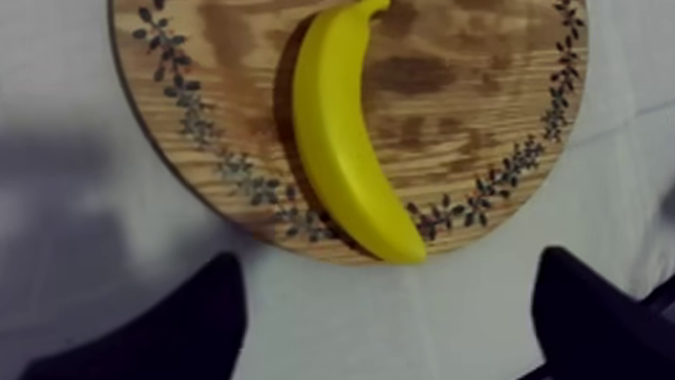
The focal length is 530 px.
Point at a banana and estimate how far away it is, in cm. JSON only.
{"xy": [340, 138], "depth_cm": 26.0}
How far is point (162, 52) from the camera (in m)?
0.25
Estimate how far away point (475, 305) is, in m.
0.35
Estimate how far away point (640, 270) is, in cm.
42.1
